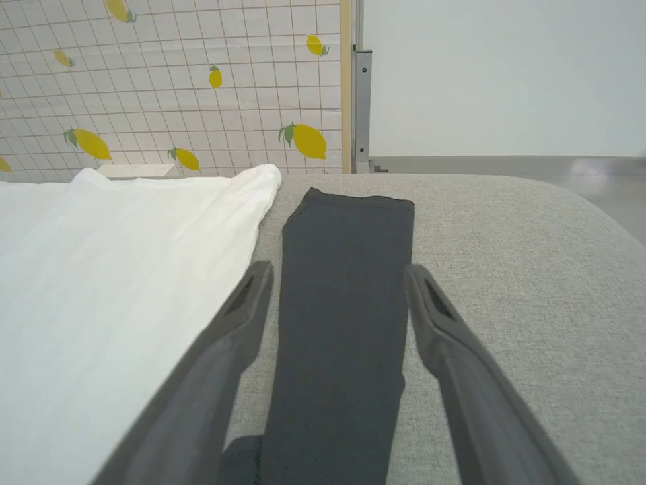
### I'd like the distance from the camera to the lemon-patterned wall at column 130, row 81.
Its depth is about 73.0 centimetres.

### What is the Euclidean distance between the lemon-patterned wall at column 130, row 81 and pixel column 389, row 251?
It's about 77.2 centimetres.

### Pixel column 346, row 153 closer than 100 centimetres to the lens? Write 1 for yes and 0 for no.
1

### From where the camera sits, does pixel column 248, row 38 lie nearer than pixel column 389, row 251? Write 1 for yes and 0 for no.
0

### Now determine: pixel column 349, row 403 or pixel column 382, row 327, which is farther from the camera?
Pixel column 382, row 327.

